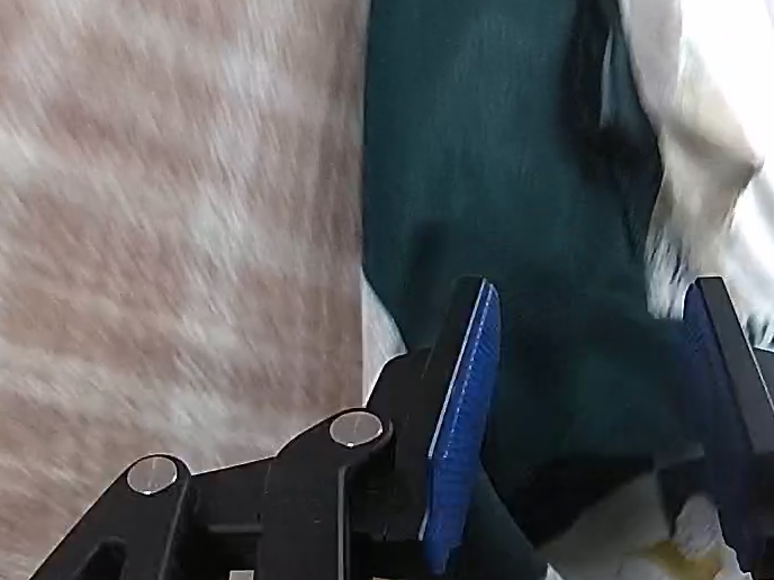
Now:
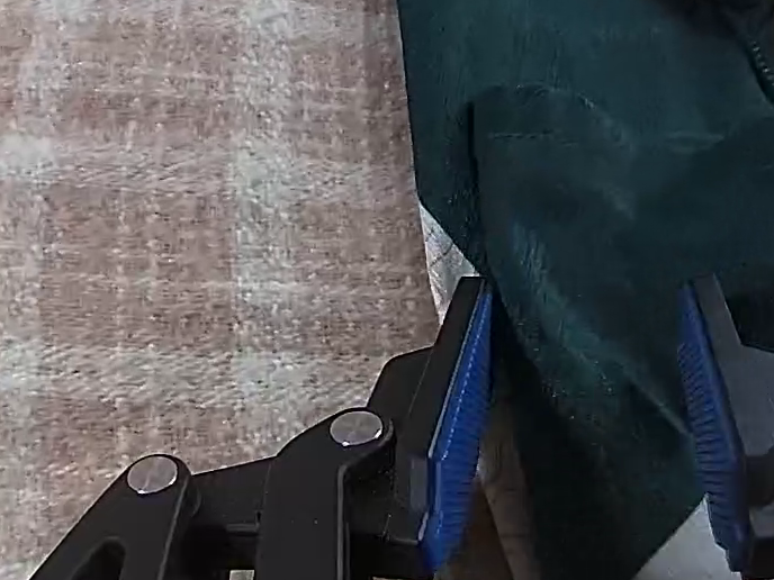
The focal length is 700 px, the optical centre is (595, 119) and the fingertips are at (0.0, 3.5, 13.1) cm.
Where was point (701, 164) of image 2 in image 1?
[565, 306]
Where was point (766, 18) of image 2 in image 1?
[648, 184]
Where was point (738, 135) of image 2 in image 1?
[599, 284]
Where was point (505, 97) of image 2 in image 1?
[429, 208]
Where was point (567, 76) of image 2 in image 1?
[480, 199]
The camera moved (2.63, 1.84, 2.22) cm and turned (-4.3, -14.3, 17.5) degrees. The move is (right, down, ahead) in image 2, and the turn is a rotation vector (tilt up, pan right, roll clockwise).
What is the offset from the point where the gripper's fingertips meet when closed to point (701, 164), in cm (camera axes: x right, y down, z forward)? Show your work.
Match in image 1: (565, 306)
Lens distortion: small
Corrected for the turn = (565, 306) rotated by (4.3, 14.3, -17.5) degrees = (789, 230)
Shift in x = 789 - 701 = 88 px
Pixels from centre = 789 - 595 = 194 px
Depth = (focal length * move right - pixels from centre * move ahead) / shift = (700 * 2.63 - 194 * 2.22) / 88 = (1841 - 430.68) / 88 = 1410.32 / 88 = 16.0 cm
Right of the camera = (x - centre x) * depth / focal length = (701 - 595) * 16.0 / 700 = 2.4 cm
Down from the camera = (y - centre y) * depth / focal length = (164 - 119) * 16.0 / 700 = 1.0 cm
From the fingertips = (right, down, depth) - fingertips = (2.4, 1.0, 16.0) - (0.0, 3.5, 13.1) = (2.4, -2.5, 2.9) cm
Between the fingers? no
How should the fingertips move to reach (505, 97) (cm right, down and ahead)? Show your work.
Match in image 1: (429, 208)
Lens distortion: small
Corrected for the turn = (429, 208) rotated by (4.3, 14.3, -17.5) degrees = (630, 172)
Shift in x = 630 - 505 = 125 px
Pixels from centre = 630 - 595 = 35 px
Depth = (focal length * move right - pixels from centre * move ahead) / shift = (700 * 2.63 - 35 * 2.22) / 125 = (1841 - 77.7) / 125 = 1763.3 / 125 = 14.1 cm
Right of the camera = (x - centre x) * depth / focal length = (505 - 595) * 14.1 / 700 = -1.8 cm
Down from the camera = (y - centre y) * depth / focal length = (97 - 119) * 14.1 / 700 = -0.4 cm
From the fingertips = (right, down, depth) - fingertips = (-1.8, -0.4, 14.1) - (0.0, 3.5, 13.1) = (-1.8, -3.9, 1.0) cm
Between the fingers? no
